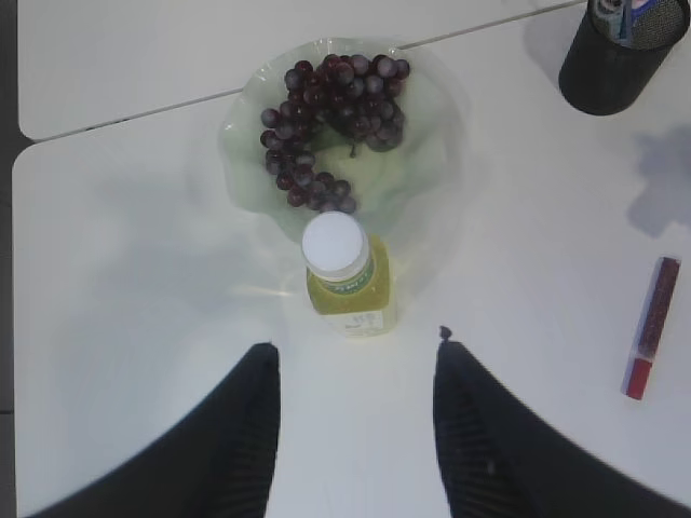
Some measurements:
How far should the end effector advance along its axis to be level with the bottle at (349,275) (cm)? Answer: 19 cm.
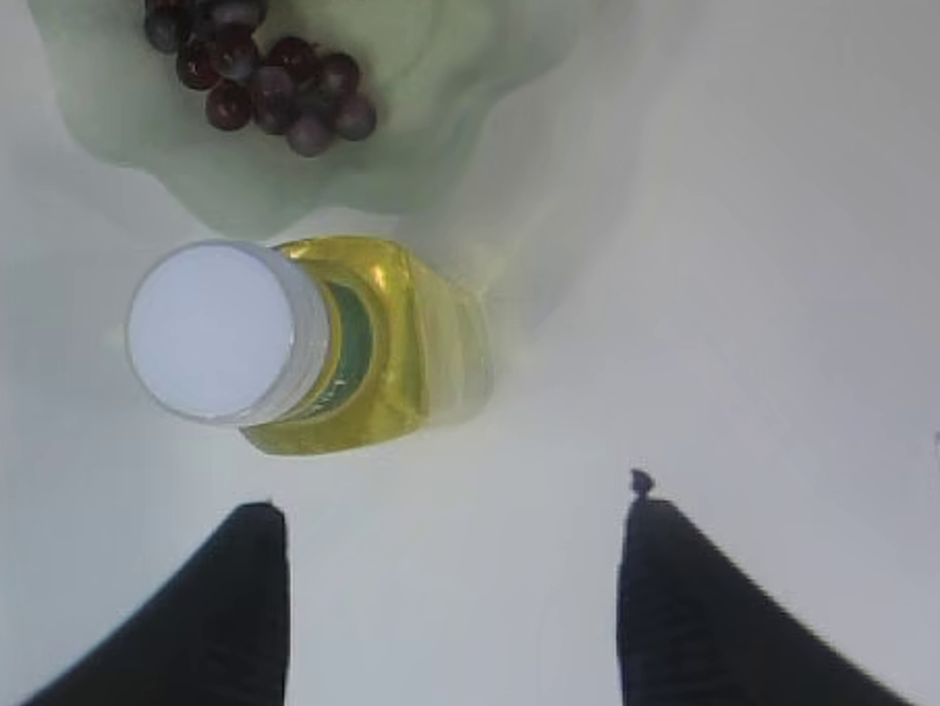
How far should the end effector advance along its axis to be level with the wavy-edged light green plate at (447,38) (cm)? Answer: 34 cm.
